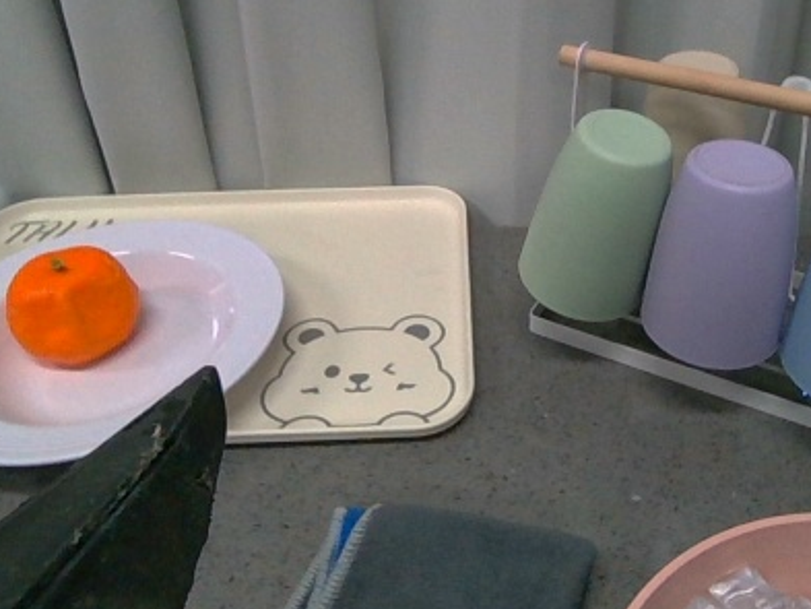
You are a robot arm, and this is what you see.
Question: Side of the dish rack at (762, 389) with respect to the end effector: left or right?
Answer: I'm going with right.

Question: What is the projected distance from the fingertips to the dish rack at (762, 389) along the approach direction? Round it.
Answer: That'd be 28 centimeters.

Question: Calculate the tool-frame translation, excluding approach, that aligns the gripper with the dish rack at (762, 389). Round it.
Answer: Move the gripper 15 centimeters to the right and 26 centimeters down.

